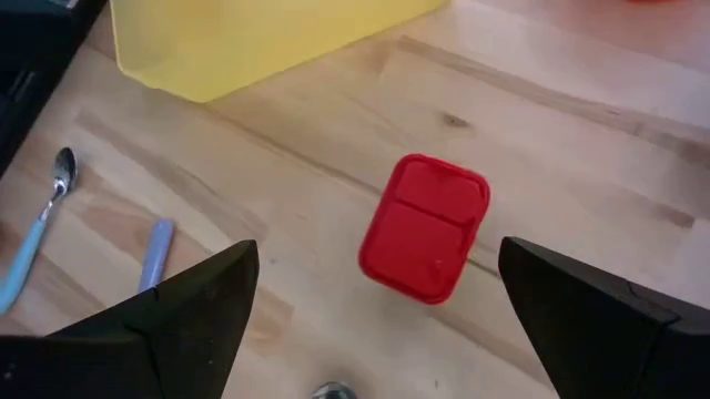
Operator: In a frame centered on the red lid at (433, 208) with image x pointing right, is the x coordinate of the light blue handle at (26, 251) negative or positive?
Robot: negative
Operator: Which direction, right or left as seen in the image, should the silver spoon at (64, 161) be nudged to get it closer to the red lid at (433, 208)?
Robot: right
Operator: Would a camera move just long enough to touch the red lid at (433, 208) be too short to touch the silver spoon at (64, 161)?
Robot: yes
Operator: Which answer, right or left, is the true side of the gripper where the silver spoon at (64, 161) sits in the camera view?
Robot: left
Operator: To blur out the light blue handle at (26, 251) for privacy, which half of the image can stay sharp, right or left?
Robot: right
